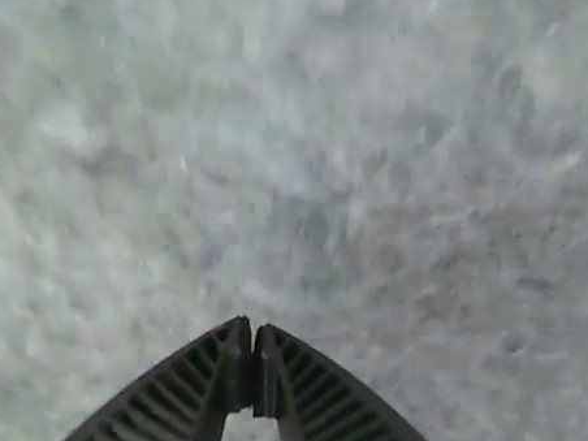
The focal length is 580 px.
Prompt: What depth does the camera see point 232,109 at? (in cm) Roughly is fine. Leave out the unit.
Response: 17

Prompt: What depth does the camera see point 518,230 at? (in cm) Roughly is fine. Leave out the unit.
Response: 18

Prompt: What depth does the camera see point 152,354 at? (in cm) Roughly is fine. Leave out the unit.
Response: 17

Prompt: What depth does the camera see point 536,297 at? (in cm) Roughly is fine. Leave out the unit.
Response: 18

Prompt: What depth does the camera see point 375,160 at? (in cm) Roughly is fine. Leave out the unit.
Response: 17

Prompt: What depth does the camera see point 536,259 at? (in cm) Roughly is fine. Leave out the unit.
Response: 18

